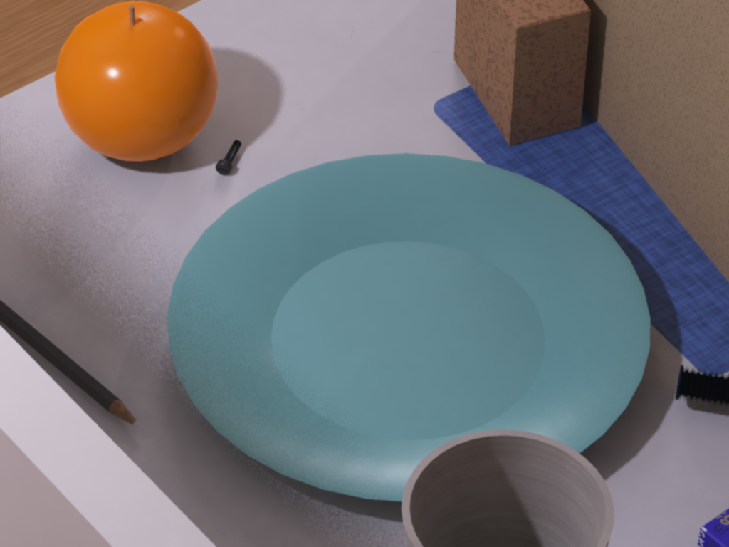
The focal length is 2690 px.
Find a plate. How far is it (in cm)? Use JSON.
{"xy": [404, 318], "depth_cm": 119.7}
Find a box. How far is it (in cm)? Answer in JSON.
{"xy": [525, 62], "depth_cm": 124.9}
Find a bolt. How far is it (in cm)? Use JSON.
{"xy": [226, 163], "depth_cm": 126.3}
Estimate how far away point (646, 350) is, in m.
1.17
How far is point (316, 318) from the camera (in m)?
1.20
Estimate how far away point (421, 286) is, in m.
1.21
